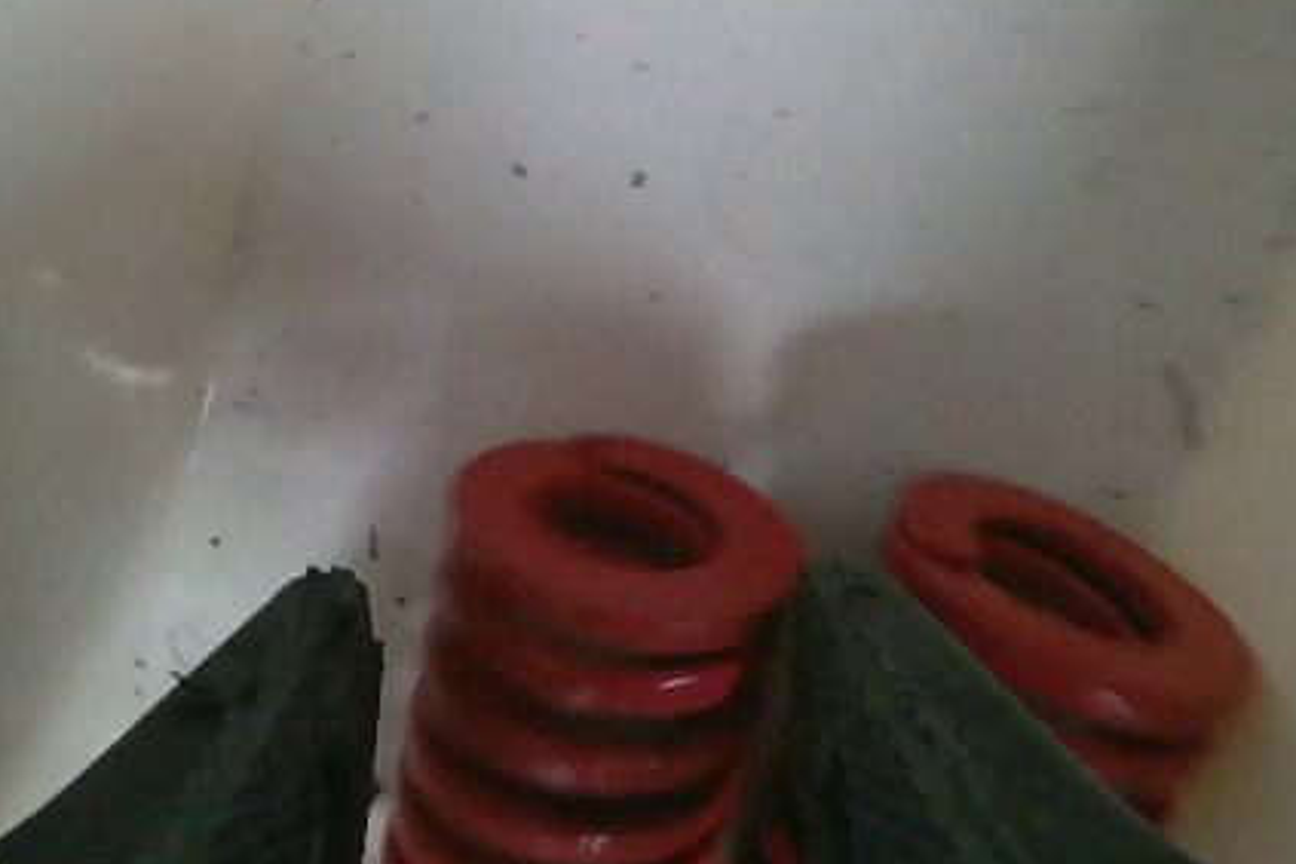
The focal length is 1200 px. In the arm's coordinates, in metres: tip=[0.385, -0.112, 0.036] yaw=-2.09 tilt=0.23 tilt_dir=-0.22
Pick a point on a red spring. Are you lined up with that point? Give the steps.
Red spring: pixel (614, 706)
Going straight down, the gripper lands at: (604, 687)
Offset right in the picture ≈ 0.001 m
Offset up in the picture ≈ 0.000 m
Picture right, in the arm's axes = (cos(yaw), sin(yaw)) = (cos(-2.09), sin(-2.09)) = (-0.496, -0.868)
Picture up, in the arm's axes = (-sin(yaw), cos(yaw)) = (0.868, -0.496)
Move = offset right × picture right + offset up × picture up = 0.001 × (-0.496, -0.868) + 0.000 × (0.868, -0.496) = (0.000, -0.001) m
Goal = tip + move = (0.385, -0.112) + (0.000, -0.001) = (0.385, -0.113) m
Length of the move = √(0.000² + (-0.001)²) = 0.001 m
Lined up (within 0.02 m)? 0.001 < 0.02, so yes
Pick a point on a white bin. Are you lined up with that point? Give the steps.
White bin: pixel (265, 16)
Going straight down, the gripper lands at: (604, 687)
Offset right in the picture ≈ -0.033 m
Offset up in the picture ≈ 0.053 m
Picture right, in the arm's axes = (cos(yaw), sin(yaw)) = (cos(-2.09), sin(-2.09)) = (-0.496, -0.868)
Picture up, in the arm's axes = (-sin(yaw), cos(yaw)) = (0.868, -0.496)
Move = offset right × picture right + offset up × picture up = -0.033 × (-0.496, -0.868) + 0.053 × (0.868, -0.496) = (0.062, 0.002) m
Goal = tip + move = (0.385, -0.112) + (0.062, 0.002) = (0.447, -0.110) m
Length of the move = √(0.062² + 0.002²) = 0.062 m
Lined up (within 0.02 m)? 0.062 ≥ 0.02, so no
